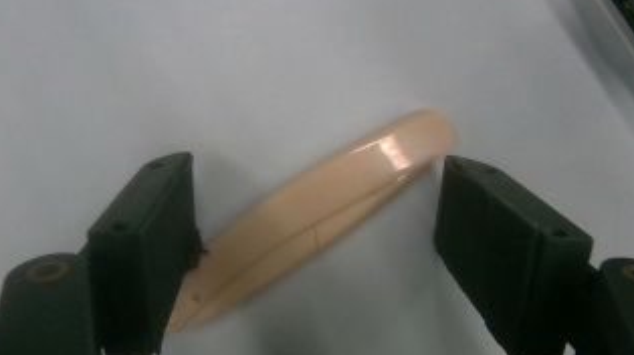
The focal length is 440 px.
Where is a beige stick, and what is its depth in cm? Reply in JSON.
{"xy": [324, 206], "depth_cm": 9.9}
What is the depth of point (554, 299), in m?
0.064
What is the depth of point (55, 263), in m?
0.062
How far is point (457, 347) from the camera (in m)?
0.104
